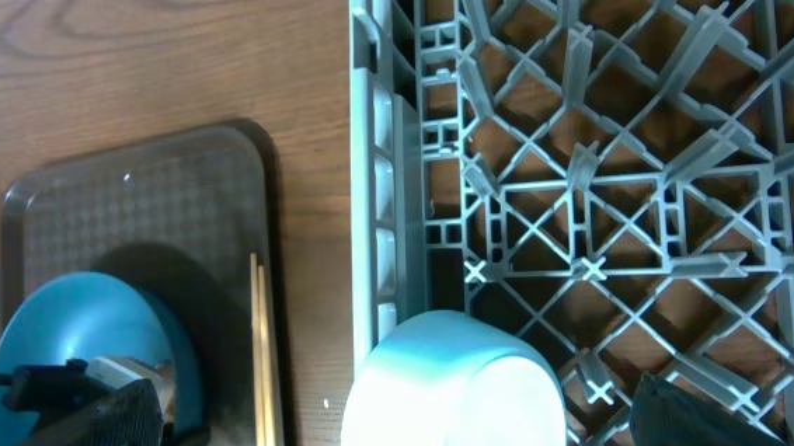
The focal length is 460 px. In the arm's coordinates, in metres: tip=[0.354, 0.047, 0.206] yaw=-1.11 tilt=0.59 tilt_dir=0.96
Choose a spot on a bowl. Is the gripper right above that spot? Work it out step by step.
Bowl: pixel (455, 420)
Going straight down, the gripper lands at: (479, 350)
Error right in the picture ≈ -0.008 m
Error up in the picture ≈ -0.027 m
Picture right, in the arm's axes = (cos(yaw), sin(yaw)) = (cos(-1.11), sin(-1.11)) = (0.445, -0.896)
Picture up, in the arm's axes = (-sin(yaw), cos(yaw)) = (0.896, 0.445)
Move = error right × picture right + error up × picture up = -0.008 × (0.445, -0.896) + (-0.027) × (0.896, 0.445) = (-0.028, -0.005) m
Goal = tip + move = (0.354, 0.047) + (-0.028, -0.005) = (0.326, 0.042) m
Length of the move = √((-0.028)² + (-0.005)²) = 0.028 m
Lined up (within 0.02 m)? 0.028 ≥ 0.02, so no
